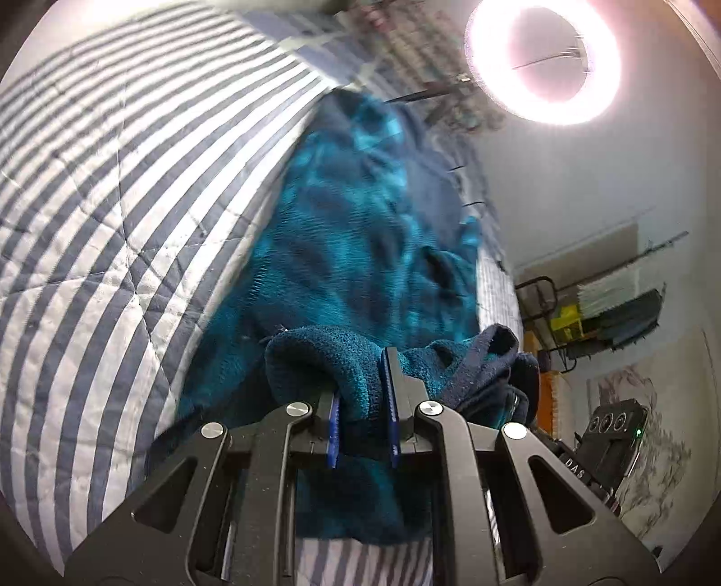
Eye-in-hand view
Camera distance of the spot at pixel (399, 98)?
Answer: 0.449 meters
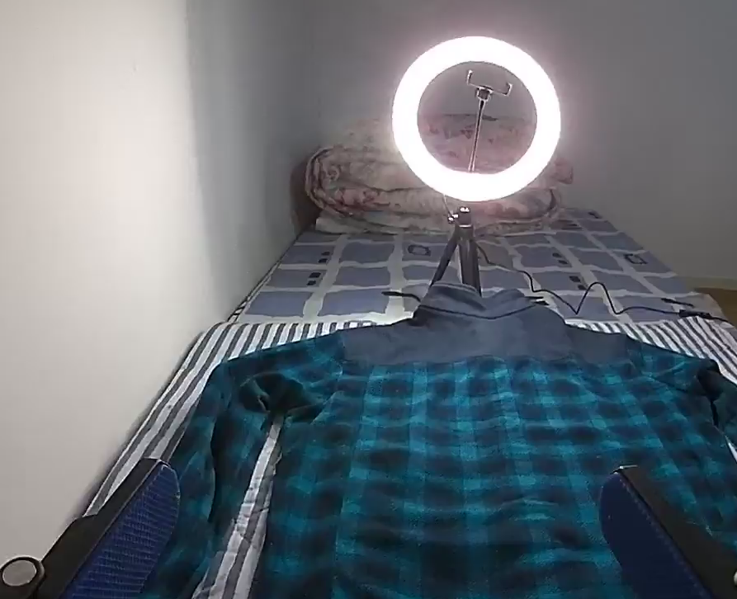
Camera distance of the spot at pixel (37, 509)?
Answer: 0.397 meters
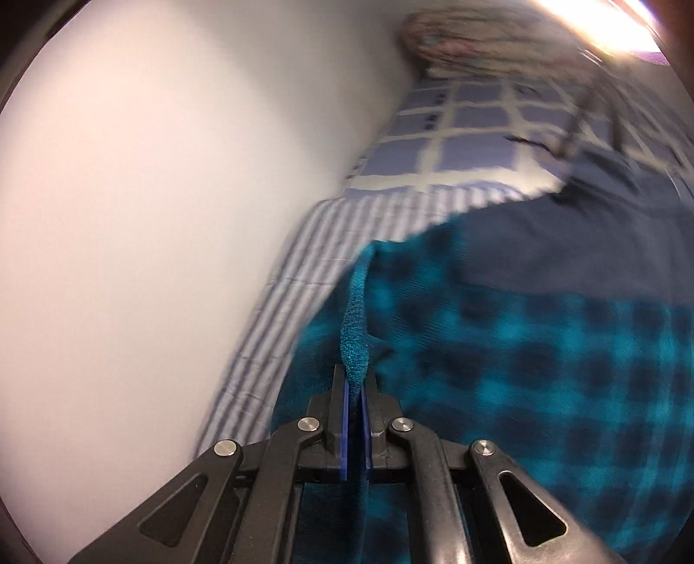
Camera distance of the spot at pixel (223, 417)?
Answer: 0.300 meters
